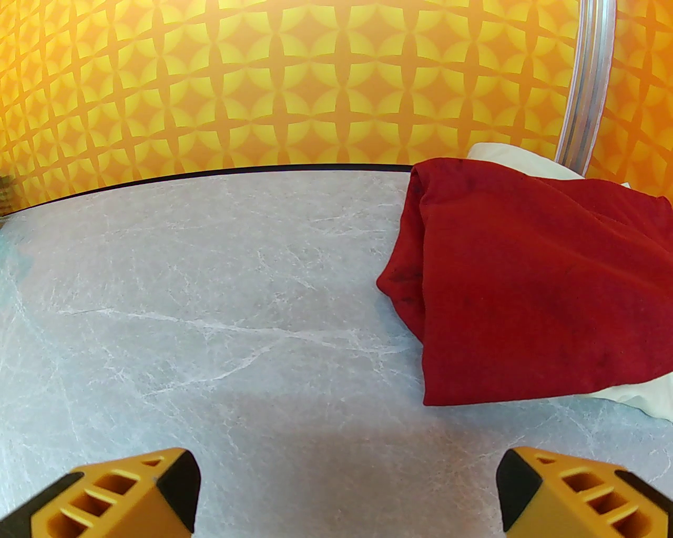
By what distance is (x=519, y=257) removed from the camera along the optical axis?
199 millimetres

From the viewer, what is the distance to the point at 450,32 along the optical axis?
29.6cm

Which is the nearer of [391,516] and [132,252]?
[391,516]

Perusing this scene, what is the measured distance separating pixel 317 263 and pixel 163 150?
0.973ft

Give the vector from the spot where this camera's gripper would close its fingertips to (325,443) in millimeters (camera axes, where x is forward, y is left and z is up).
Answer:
(85, 9, -34)

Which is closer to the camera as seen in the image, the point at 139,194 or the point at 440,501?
the point at 440,501

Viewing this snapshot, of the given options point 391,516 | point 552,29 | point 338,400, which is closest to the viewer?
point 391,516

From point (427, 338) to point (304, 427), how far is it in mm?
83

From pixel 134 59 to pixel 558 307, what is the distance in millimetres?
499

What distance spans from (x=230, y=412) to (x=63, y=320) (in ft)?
0.617

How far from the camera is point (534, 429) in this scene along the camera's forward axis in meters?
0.172

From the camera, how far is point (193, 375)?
7.99 inches

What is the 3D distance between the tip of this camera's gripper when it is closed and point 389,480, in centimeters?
8.8

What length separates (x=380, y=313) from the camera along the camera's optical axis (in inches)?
9.47

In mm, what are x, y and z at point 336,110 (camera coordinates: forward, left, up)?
(372, 2, 204)

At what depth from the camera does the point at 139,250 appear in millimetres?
298

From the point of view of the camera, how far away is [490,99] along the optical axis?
34.8 cm

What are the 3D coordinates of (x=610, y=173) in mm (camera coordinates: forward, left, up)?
(319, -343, 143)

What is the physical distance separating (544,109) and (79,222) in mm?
615

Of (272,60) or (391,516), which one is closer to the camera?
(391,516)

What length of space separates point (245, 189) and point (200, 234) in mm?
87

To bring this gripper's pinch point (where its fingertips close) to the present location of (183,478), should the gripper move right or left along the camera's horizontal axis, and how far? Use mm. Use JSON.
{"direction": "left", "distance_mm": 45}

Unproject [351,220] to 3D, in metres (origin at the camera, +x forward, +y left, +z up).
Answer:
(0.320, -0.013, 0.060)

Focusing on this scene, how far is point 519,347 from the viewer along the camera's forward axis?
0.555 feet

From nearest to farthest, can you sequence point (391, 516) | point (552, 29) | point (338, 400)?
point (391, 516) < point (338, 400) < point (552, 29)

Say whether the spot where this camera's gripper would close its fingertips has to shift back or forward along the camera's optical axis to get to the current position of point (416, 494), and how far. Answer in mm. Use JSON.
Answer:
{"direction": "forward", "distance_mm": 62}

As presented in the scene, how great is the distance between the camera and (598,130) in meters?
0.321
